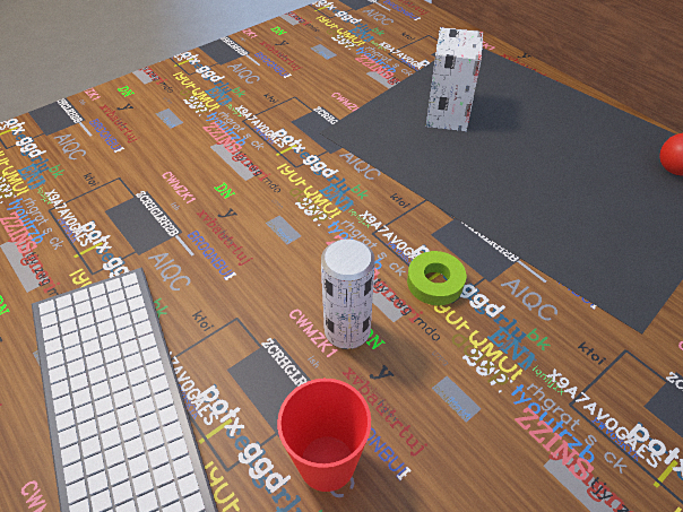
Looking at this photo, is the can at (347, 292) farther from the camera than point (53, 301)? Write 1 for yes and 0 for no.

0

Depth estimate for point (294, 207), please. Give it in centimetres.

Around 78.3 centimeters

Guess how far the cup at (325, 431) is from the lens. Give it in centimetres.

Around 56.1 centimeters

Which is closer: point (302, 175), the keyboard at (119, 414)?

The keyboard at (119, 414)

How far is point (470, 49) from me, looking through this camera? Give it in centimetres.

Around 80.9 centimeters

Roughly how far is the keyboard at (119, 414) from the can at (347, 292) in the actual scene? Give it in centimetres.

Around 26.3 centimeters

